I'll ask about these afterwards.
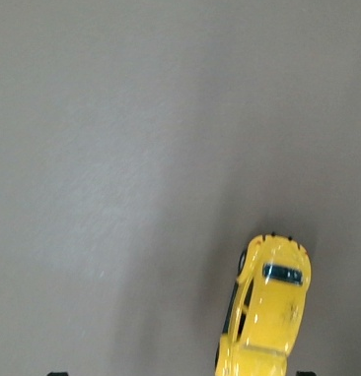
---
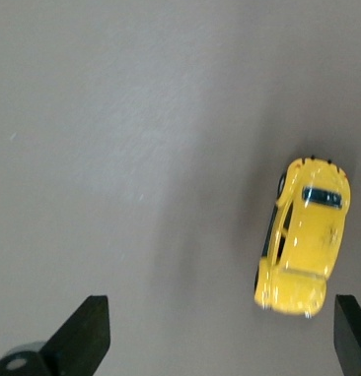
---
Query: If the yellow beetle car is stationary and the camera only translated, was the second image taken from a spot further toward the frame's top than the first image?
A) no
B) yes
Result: A)
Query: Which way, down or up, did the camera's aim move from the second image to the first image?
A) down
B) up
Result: B)
